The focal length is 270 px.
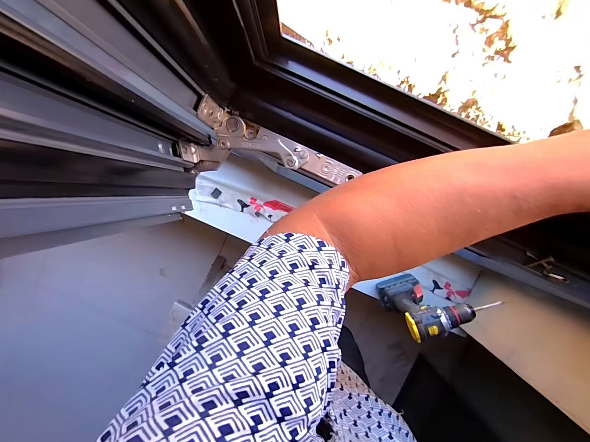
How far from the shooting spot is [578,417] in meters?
0.465

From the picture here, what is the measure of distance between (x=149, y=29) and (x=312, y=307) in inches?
6.86

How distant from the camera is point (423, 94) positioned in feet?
4.233

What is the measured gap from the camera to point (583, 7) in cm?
115.7

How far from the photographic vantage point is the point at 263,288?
167 millimetres

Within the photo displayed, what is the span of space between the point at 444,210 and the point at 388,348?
1.363 meters

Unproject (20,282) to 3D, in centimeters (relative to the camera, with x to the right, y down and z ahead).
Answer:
(-167.1, 37.2, 167.1)

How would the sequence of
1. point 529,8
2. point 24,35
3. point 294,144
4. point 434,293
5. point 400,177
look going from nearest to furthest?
point 24,35
point 400,177
point 294,144
point 434,293
point 529,8

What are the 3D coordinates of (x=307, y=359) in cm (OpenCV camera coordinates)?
(0.7, 7.5, 14.9)

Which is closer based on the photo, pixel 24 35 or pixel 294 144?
pixel 24 35

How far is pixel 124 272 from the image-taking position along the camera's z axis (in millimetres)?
2334

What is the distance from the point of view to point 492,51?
1.231 meters

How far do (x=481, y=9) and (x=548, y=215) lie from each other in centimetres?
150.8

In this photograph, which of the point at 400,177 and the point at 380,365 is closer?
the point at 400,177

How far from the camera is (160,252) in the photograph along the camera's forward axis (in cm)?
214.9

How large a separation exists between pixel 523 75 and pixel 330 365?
5.521 feet

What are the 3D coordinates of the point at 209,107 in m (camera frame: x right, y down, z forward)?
(-0.076, -0.102, 0.247)

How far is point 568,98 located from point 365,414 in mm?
1750

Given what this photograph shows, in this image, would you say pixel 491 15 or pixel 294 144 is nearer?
pixel 294 144

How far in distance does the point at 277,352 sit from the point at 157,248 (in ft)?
7.168

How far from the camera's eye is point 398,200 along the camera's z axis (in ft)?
0.641

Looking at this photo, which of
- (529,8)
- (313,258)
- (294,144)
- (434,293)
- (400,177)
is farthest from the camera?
(529,8)

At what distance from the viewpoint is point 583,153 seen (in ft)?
0.591
